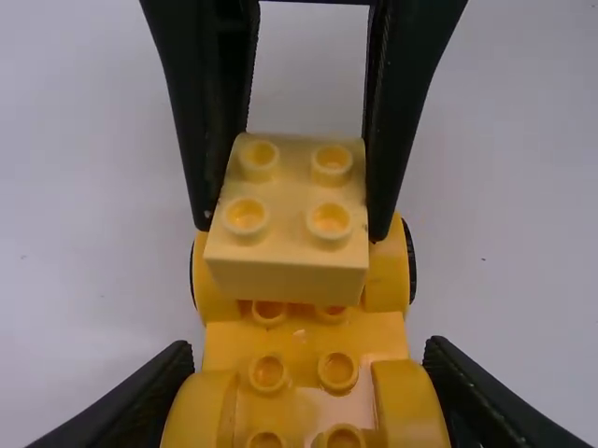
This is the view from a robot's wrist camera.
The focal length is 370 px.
Width across the pale yellow block at (278, 246), please. Answer in a sentence.
My estimate is 3.1 centimeters.
